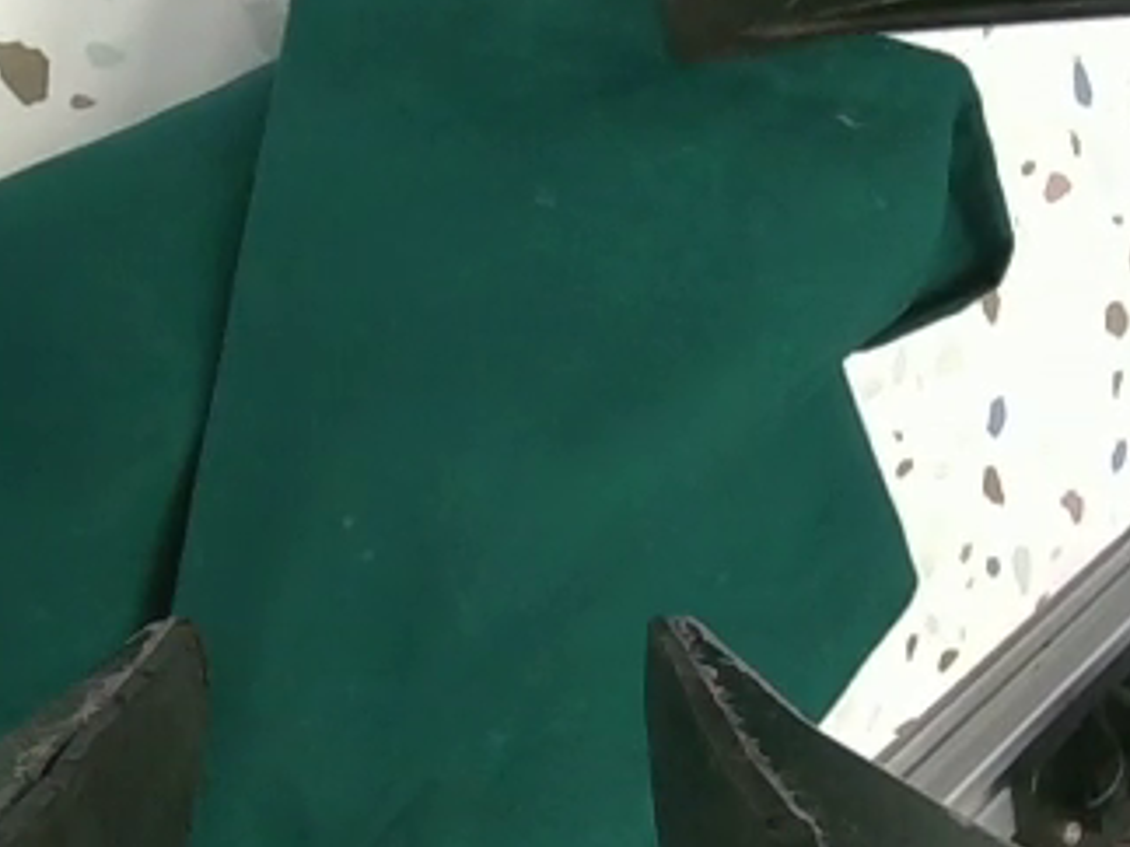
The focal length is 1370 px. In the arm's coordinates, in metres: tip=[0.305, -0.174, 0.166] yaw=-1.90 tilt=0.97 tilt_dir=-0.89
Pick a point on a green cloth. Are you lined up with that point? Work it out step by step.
Green cloth: at (530, 285)
Where the gripper would land if lowered vertically: (102, 530)
Offset right in the picture ≈ 0.075 m
Offset up in the picture ≈ 0.040 m
Picture right, in the arm's axes = (cos(yaw), sin(yaw)) = (cos(-1.90), sin(-1.90)) = (-0.323, -0.946)
Picture up, in the arm's axes = (-sin(yaw), cos(yaw)) = (0.946, -0.323)
Move = offset right * picture right + offset up * picture up = 0.075 * (-0.323, -0.946) + 0.040 * (0.946, -0.323) = (0.014, -0.084) m
Goal = tip + move = (0.305, -0.174) + (0.014, -0.084) = (0.319, -0.258) m
Distance to move = sqrt(0.014^2 + (-0.084)^2) = 0.085 m
Lined up (within 0.02 m)? 0.085 >= 0.02, so no
